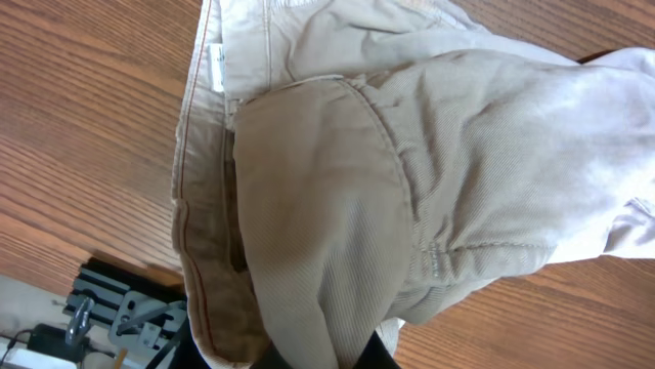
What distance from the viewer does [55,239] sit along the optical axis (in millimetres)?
335

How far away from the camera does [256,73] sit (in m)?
0.288

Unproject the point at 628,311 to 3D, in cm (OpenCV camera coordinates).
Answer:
(36.4, 15.2, 40.0)

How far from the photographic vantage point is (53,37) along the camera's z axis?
0.285 m

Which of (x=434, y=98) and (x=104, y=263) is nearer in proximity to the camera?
(x=434, y=98)

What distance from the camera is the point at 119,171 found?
0.321 metres

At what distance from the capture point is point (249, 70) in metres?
0.287

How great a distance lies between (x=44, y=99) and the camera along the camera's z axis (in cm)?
29.9

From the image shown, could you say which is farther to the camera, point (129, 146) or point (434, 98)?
point (129, 146)

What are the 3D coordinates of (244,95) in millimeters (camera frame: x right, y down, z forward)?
(-74, -78, 288)

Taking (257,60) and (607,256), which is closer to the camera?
(257,60)

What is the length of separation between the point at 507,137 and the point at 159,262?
1.173 feet

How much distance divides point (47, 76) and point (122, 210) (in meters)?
0.135

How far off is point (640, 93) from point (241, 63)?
0.370 m

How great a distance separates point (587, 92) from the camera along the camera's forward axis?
0.994 ft

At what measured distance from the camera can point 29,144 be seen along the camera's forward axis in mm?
309

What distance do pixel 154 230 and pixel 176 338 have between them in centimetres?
10.9
